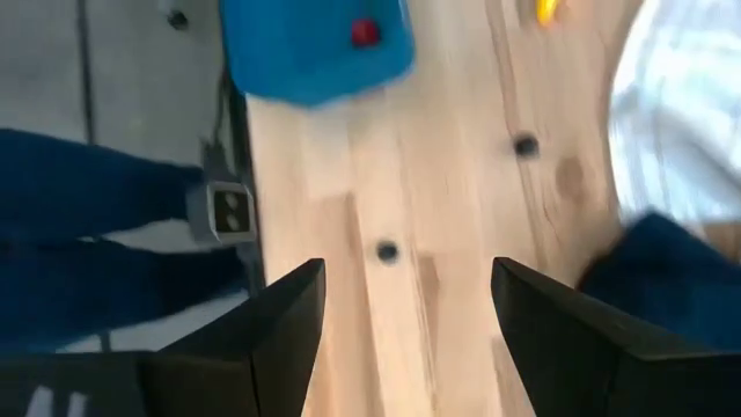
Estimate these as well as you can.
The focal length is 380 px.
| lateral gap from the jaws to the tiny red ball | 20mm left |
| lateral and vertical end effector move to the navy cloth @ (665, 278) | 140mm right, 47mm down |
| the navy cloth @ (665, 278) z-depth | 195mm |
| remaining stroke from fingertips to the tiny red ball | 215mm |
